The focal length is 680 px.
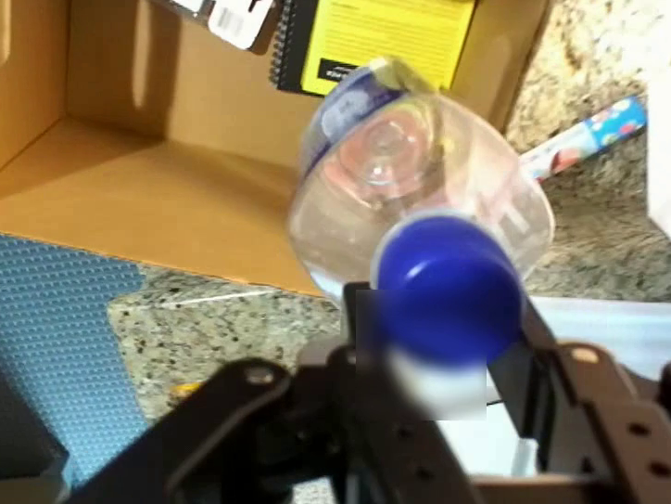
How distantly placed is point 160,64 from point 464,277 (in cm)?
62.5

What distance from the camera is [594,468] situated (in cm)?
10.1

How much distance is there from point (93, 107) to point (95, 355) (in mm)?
1439

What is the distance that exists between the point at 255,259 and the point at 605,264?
35.5 centimetres

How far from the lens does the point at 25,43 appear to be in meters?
0.588

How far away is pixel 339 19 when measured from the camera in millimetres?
637

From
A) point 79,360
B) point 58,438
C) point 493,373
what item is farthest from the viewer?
point 58,438

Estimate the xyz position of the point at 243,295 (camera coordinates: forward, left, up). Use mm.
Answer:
(704, 96, -46)

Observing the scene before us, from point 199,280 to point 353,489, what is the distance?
62.2cm

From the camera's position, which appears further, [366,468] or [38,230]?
[38,230]

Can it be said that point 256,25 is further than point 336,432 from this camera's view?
Yes

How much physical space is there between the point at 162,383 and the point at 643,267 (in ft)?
1.726

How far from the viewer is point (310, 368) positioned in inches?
5.23

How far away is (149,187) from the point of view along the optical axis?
630mm

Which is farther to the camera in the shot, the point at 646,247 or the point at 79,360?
the point at 79,360

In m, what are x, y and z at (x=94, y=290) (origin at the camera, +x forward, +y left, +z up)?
(1.894, 0.679, -0.110)

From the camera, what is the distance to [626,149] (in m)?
0.715

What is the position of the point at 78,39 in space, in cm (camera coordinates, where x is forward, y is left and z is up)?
(68.8, 26.2, 21.6)

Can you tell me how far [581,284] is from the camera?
0.692 metres

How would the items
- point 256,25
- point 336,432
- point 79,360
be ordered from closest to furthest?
point 336,432 < point 256,25 < point 79,360

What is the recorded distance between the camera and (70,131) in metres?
0.695

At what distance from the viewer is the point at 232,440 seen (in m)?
0.103

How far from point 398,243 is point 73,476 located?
2390 mm
